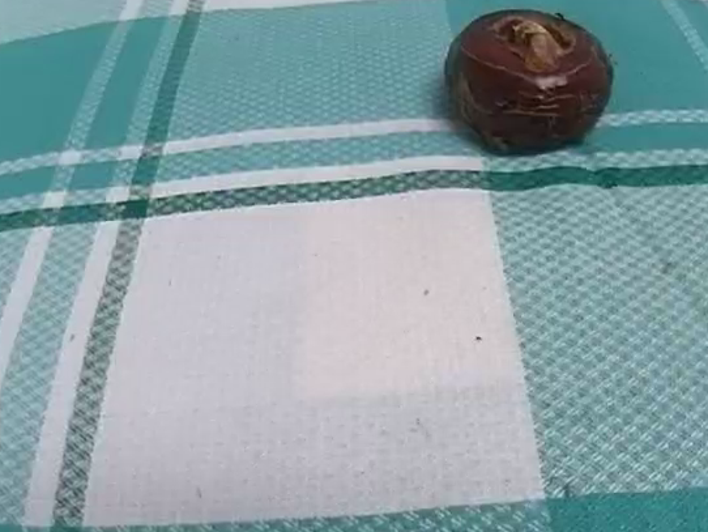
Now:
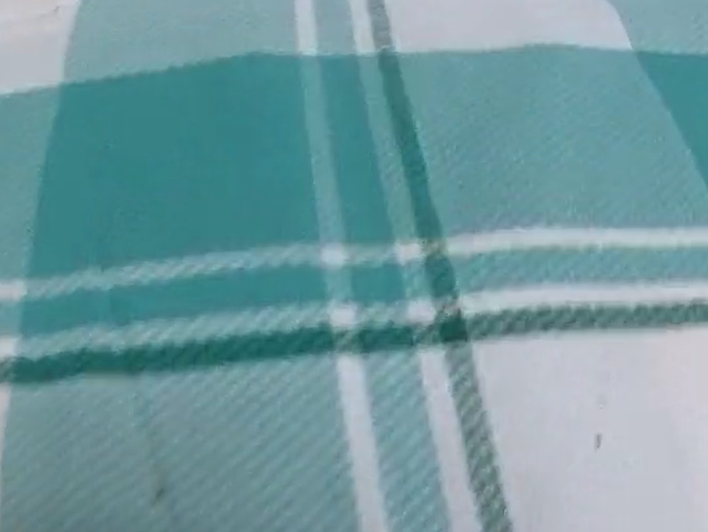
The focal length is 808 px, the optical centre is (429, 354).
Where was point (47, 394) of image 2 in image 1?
[530, 195]
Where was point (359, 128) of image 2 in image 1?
out of view
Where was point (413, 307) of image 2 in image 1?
out of view
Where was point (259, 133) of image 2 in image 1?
[648, 39]
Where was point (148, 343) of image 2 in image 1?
[615, 164]
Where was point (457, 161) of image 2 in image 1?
out of view
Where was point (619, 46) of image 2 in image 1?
out of view
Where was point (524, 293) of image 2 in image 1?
out of view
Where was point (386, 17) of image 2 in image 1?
out of view
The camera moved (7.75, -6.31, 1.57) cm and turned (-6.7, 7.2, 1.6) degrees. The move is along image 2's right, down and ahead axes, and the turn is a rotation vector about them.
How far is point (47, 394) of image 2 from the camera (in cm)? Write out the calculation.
Same point in image 1: (530, 195)
Lens distortion: too large to triangulate
Depth: about 15.3 cm
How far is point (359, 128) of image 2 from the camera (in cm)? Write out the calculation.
Same point in image 1: out of view, so can't triangulate
Depth: about 20.0 cm
